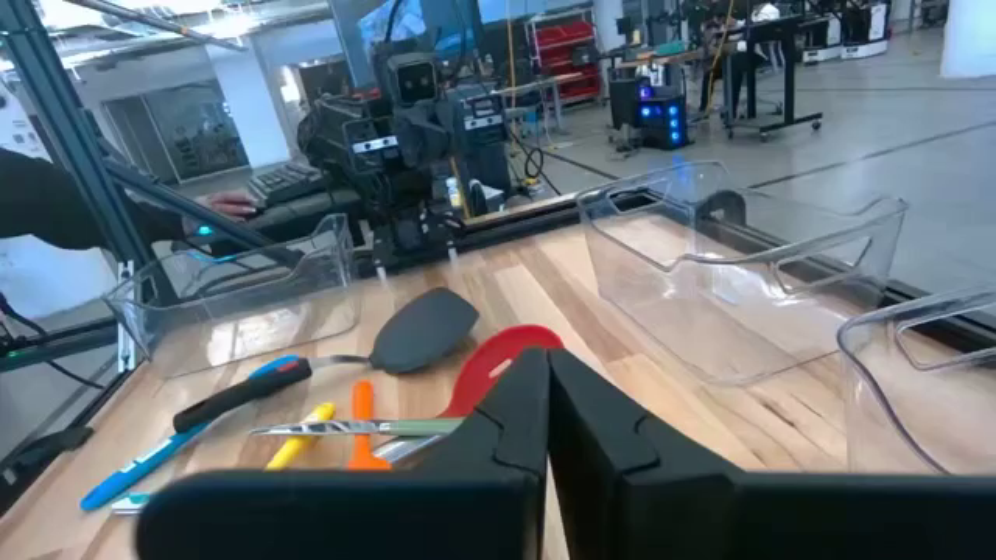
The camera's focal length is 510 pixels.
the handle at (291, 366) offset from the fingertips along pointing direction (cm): 31
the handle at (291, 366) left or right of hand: left
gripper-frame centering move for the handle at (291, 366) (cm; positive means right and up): [-20, -18]
